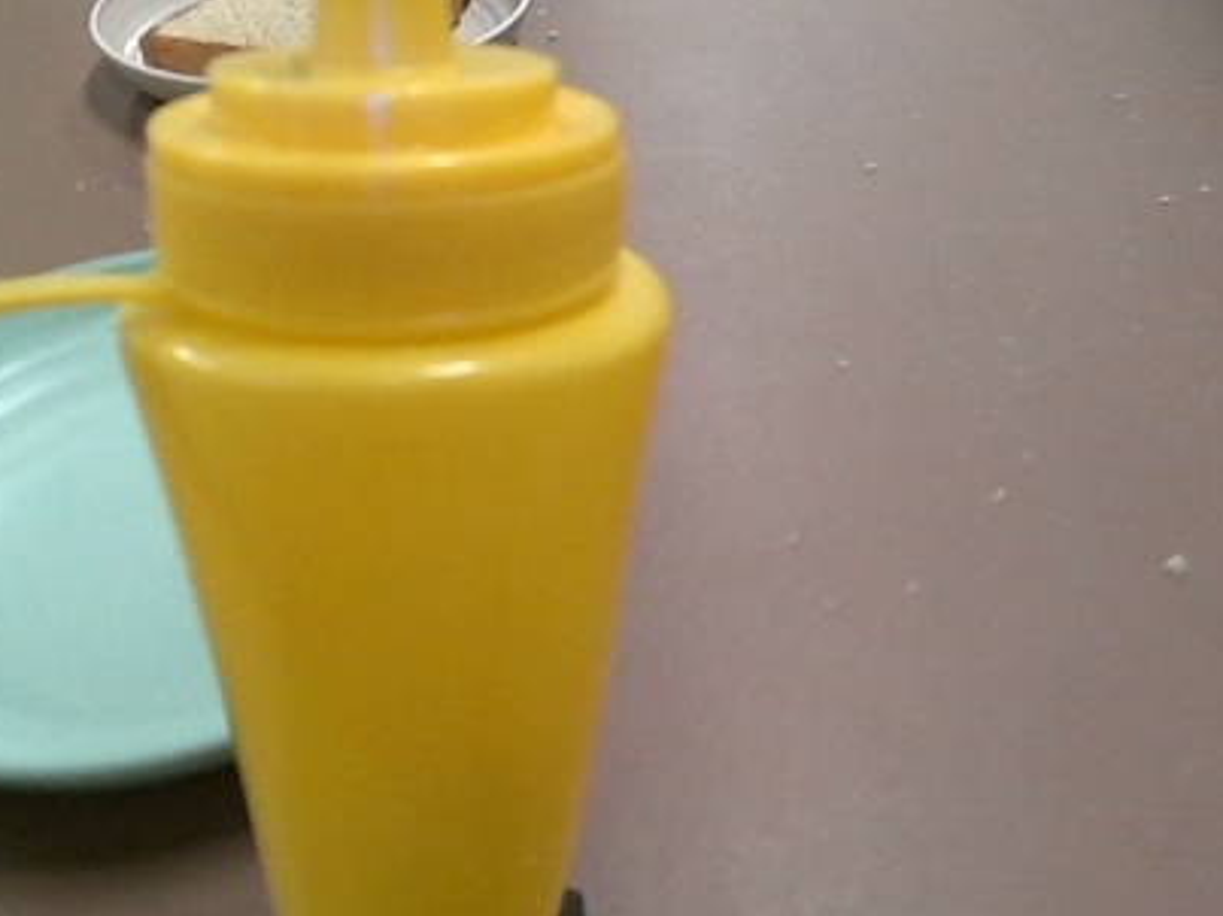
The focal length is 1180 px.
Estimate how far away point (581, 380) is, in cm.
8.6
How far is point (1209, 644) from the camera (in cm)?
28.1
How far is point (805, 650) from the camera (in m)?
0.284
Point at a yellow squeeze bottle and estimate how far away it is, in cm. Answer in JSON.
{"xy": [396, 350], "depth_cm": 8.3}
